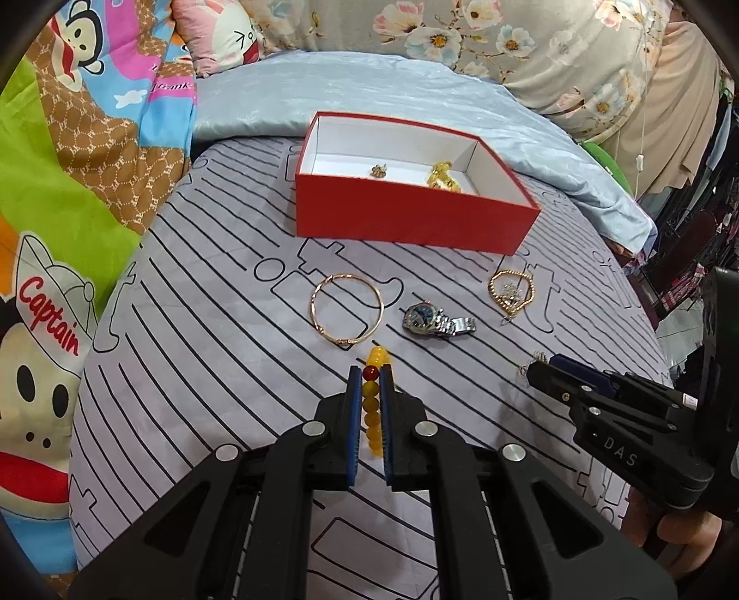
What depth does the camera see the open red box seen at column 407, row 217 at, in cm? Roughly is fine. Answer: Roughly 23 centimeters.
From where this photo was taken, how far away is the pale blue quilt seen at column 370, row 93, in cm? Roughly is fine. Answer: Around 48 centimeters.
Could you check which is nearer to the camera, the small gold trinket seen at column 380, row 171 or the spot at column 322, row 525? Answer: The spot at column 322, row 525 is nearer.
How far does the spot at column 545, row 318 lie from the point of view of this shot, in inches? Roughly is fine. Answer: Estimated at 9 inches.
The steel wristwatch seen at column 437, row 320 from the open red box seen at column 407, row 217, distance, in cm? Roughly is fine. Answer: It comes to 9 centimeters.
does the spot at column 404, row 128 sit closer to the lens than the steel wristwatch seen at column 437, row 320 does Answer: No.
